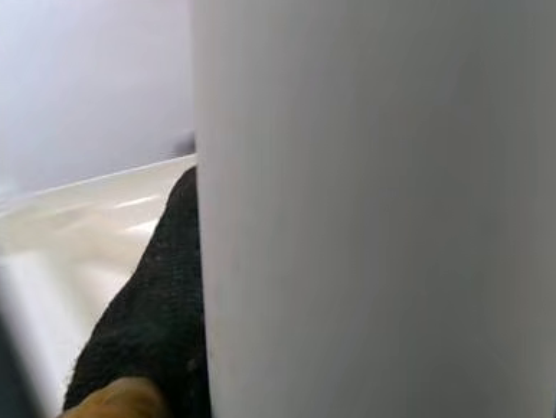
### how far apart point (151,297) and the leg at (417,159)
approximately 3.3 cm

### how far apart point (187,278) and point (193,374)
approximately 1.1 cm

### how far apart point (206,215) and point (339,196)
approximately 1.5 cm

